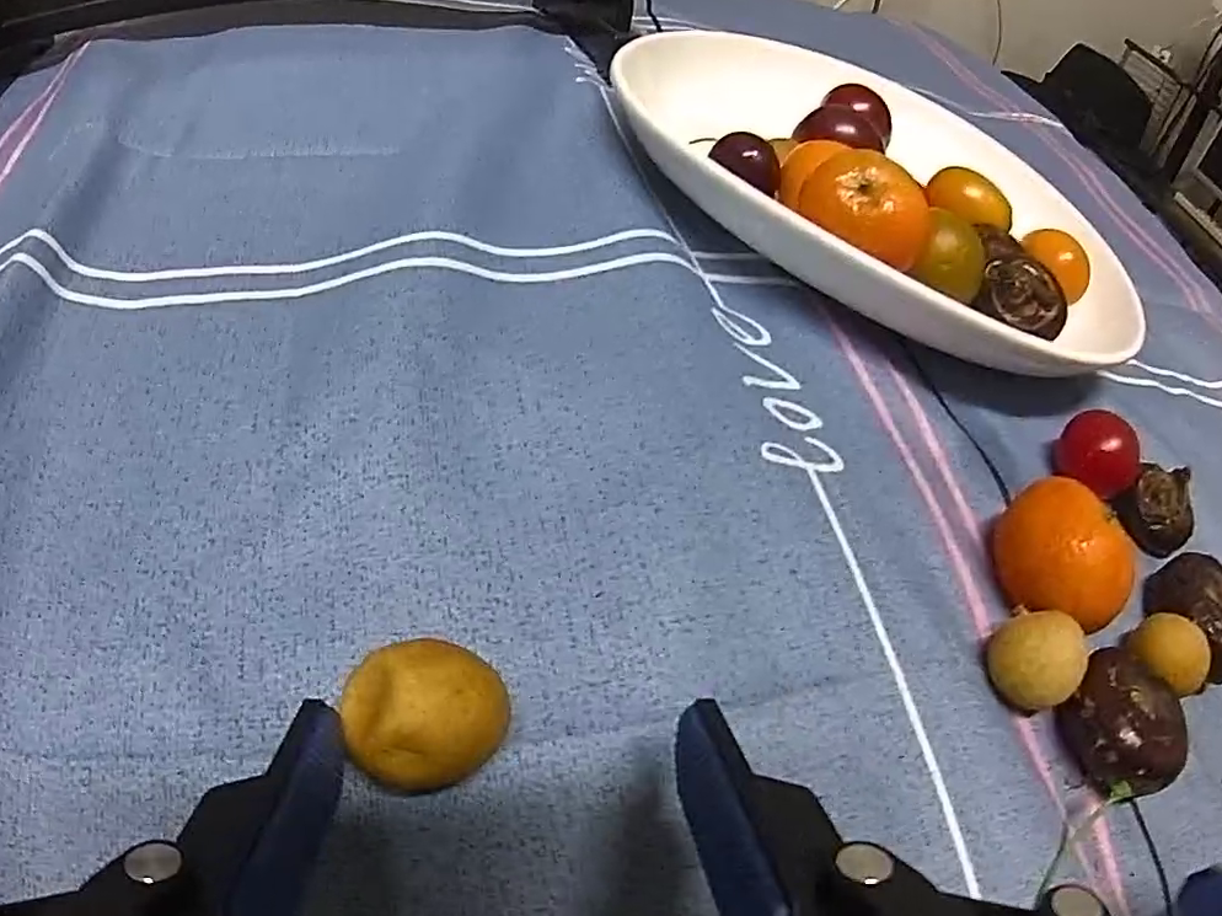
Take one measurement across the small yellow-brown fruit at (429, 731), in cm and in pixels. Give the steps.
Actual size ~ 2.6 cm
Opposite edges: (408, 640), (443, 789)
Size in pixels = sqrt((443 - 408)**2 + (789 - 640)**2) = 153 px
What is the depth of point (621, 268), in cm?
22.2
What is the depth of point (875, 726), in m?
0.15
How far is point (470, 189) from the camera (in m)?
0.24
